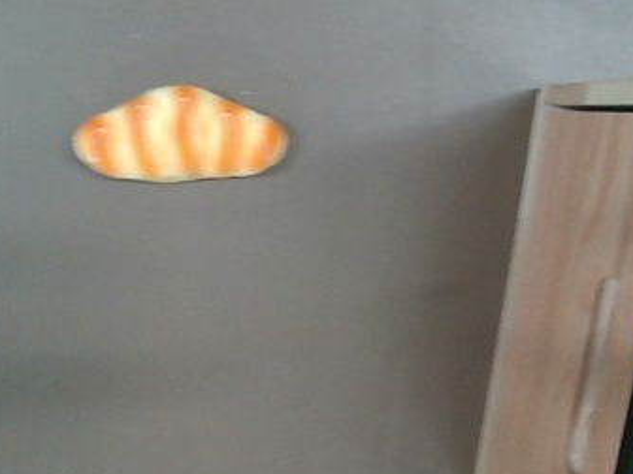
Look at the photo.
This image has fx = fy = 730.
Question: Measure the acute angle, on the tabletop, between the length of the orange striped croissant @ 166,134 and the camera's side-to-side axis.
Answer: 1 deg

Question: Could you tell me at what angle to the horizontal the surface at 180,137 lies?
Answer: 8 deg

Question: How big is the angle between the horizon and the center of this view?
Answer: 79 deg

